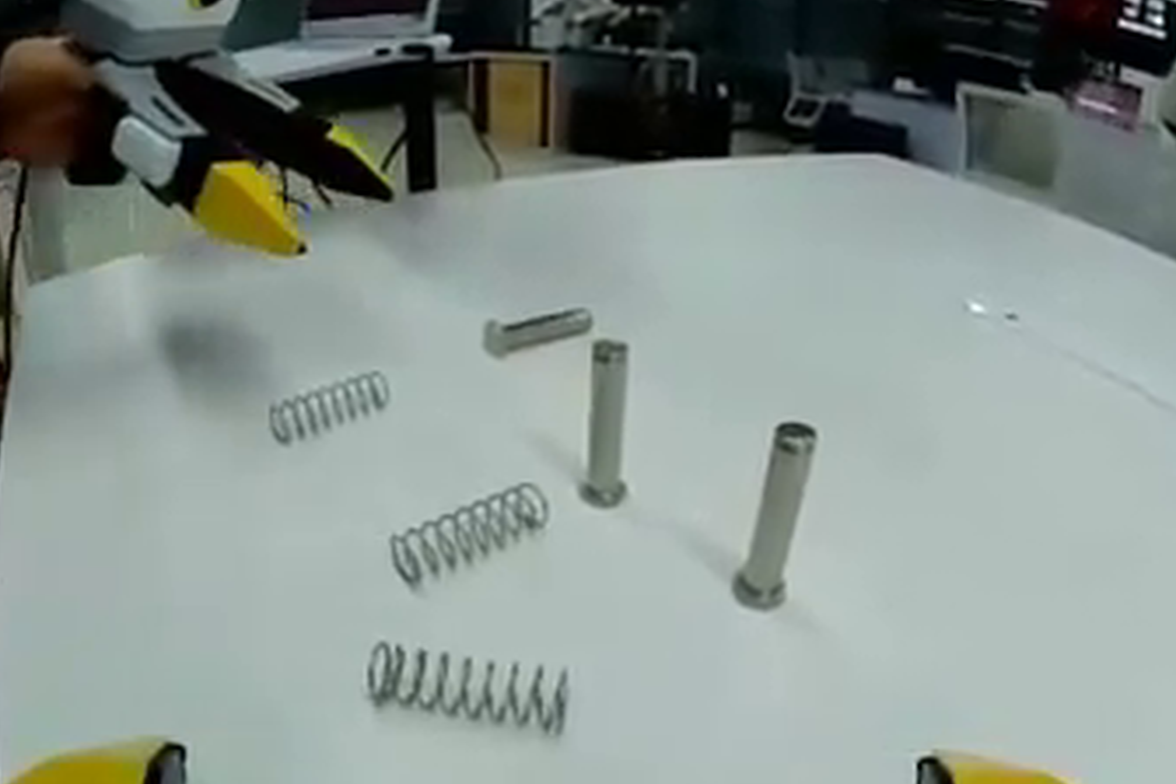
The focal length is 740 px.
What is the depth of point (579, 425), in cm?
30.9
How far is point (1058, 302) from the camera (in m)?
0.483
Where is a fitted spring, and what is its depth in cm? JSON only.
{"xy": [316, 411], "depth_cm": 32.0}
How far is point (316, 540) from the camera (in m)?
0.243
